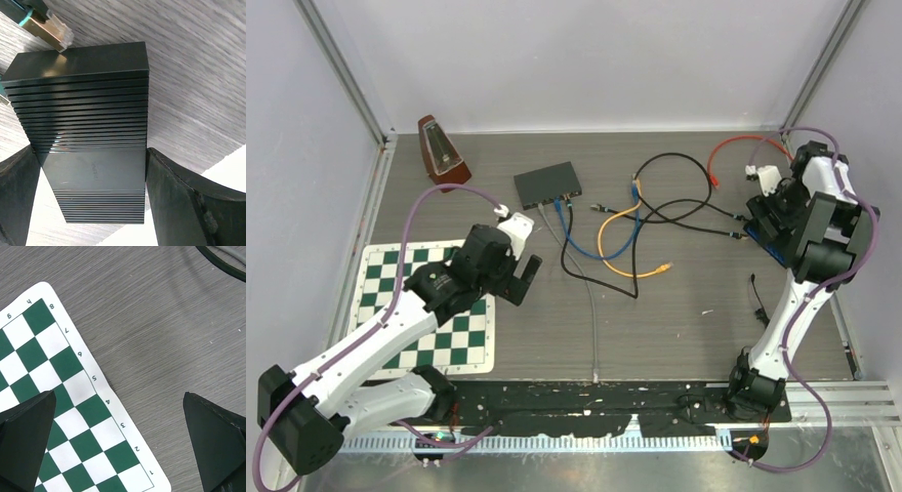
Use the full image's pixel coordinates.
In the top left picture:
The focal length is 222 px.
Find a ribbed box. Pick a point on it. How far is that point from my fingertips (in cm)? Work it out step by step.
Where the fingertips would meet: pixel (93, 148), depth: about 14.9 cm
Ribbed box: pixel (84, 133), depth: about 12.1 cm
Forward = object depth - fingertip depth = 12.1 - 14.9 = -2.8 cm
Right of the fingertips: about -0.4 cm
Down from the fingertips: about -1.2 cm
Distance = sqrt(forward^2 + right^2 + down^2) = sqrt((-2.8)^2 + (-0.4)^2 + (-1.2)^2) = 3.1 cm
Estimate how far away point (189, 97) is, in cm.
14.2
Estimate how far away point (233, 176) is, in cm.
19.4
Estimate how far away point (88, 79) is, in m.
0.098
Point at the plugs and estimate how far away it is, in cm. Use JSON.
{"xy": [50, 28], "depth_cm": 10.4}
